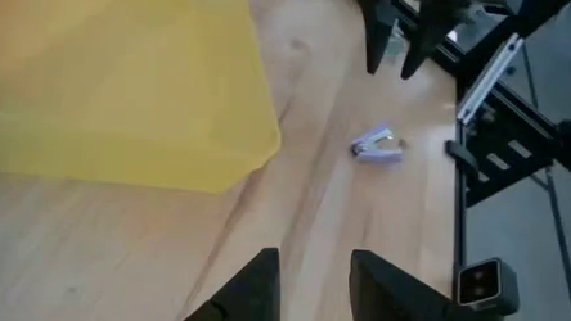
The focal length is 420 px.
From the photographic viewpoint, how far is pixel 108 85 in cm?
32.8

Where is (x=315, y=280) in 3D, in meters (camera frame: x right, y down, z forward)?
(0.024, 0.095, 0.325)

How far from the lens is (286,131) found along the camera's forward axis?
40.8 centimetres

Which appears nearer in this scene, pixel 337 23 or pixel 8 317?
pixel 8 317

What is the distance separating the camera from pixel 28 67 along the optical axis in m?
0.300

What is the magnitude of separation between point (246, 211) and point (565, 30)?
20.662ft

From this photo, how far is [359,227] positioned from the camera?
1.263 feet

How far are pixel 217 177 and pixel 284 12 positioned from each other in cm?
31.0

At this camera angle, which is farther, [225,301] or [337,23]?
[337,23]

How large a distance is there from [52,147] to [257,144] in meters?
0.140

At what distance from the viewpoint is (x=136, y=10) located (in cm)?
39.5

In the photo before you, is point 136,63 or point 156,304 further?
point 136,63

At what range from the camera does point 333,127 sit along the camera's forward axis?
453mm

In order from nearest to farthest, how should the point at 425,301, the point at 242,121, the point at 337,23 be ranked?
the point at 425,301
the point at 242,121
the point at 337,23

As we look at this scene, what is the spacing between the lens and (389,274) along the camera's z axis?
88mm

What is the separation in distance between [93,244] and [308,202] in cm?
18.3

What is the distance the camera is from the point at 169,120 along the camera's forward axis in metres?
0.341

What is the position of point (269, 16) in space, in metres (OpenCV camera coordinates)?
(-0.020, -0.173, 0.513)

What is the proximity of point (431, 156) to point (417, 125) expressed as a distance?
0.049 metres

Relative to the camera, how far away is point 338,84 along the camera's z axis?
507mm

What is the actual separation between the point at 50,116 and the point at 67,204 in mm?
70

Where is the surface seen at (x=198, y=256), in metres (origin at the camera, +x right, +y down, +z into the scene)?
(-0.061, 0.067, 0.285)

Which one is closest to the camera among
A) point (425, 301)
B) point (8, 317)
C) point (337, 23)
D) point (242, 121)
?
point (425, 301)
